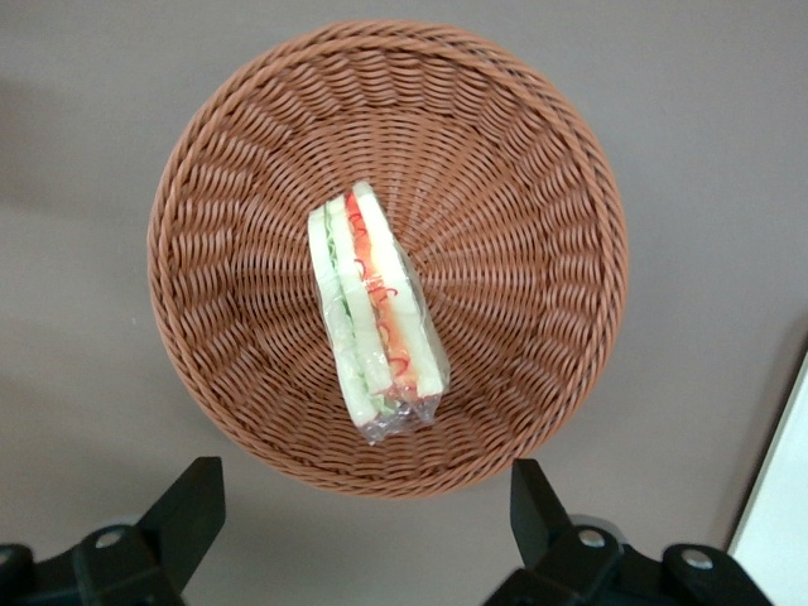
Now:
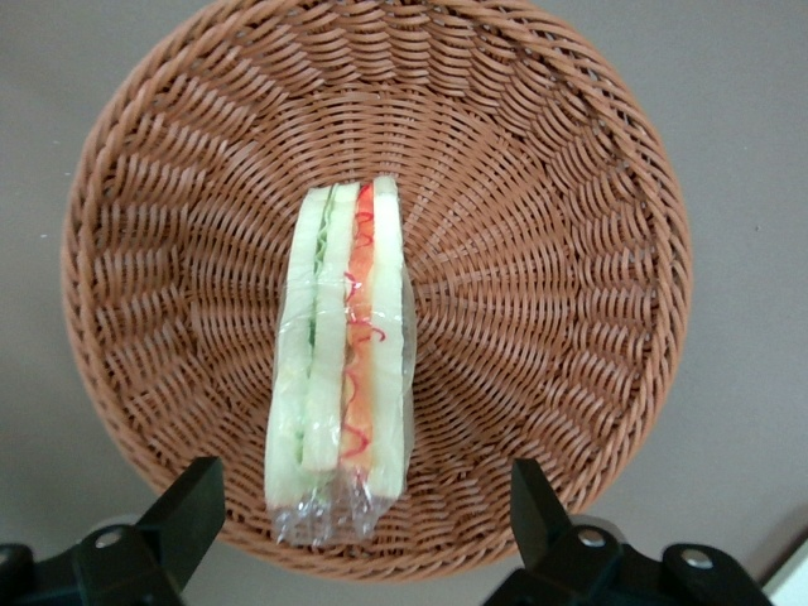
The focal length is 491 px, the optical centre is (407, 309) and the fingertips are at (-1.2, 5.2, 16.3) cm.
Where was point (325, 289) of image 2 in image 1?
[344, 276]
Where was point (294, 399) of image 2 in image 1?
[349, 352]
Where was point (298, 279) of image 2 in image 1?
[324, 276]
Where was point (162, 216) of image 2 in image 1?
[213, 272]
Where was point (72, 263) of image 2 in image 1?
[165, 325]
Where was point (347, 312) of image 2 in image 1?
[365, 285]
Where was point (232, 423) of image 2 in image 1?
[316, 409]
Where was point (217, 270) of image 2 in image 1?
[265, 298]
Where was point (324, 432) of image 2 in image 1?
[375, 363]
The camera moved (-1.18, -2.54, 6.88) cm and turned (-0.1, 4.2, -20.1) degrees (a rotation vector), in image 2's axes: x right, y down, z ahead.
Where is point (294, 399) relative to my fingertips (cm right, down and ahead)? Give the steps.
Same point in image 1: (349, 352)
Lens distortion: small
Corrected for the turn = (349, 352) rotated by (0.1, -4.2, 20.1) degrees = (302, 323)
Disparity in y = 323 - 399 = -76 px
Pixels from centre = 323 - 309 = 14 px
Depth = (focal length * move down - pixels from centre * move ahead) / disparity = (491 * (-2.54) - 14 * 6.88) / (-76) = (-1247.14 - 96.32) / (-76) = -1343.46 / (-76) = 17.7 cm
Right of the camera = (x - centre x) * depth / focal length = (294 - 407) * 17.7 / 491 = -4.1 cm
Down from the camera = (y - centre y) * depth / focal length = (399 - 309) * 17.7 / 491 = 3.2 cm
From the fingertips = (right, down, depth) - fingertips = (-4.1, 3.2, 17.7) - (-1.2, 5.2, 16.3) = (-2.9, -2.0, 1.4) cm
Is that point where the fingertips would close? no
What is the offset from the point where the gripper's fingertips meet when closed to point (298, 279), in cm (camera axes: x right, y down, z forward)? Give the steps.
Same point in image 1: (324, 276)
Lens distortion: small
Corrected for the turn = (324, 276) rotated by (0.1, -4.2, 20.1) degrees = (304, 241)
Disparity in y = 241 - 279 = -38 px
Pixels from centre = 241 - 309 = -68 px
Depth = (focal length * move down - pixels from centre * move ahead) / disparity = (491 * (-2.54) - (-68) * 6.88) / (-38) = (-1247.14 - (-467.84)) / (-38) = -779.3 / (-38) = 20.5 cm
Right of the camera = (x - centre x) * depth / focal length = (298 - 407) * 20.5 / 491 = -4.6 cm
Down from the camera = (y - centre y) * depth / focal length = (279 - 309) * 20.5 / 491 = -1.3 cm
From the fingertips = (right, down, depth) - fingertips = (-4.6, -1.3, 20.5) - (-1.2, 5.2, 16.3) = (-3.4, -6.5, 4.2) cm
Is that point where the fingertips would close? no
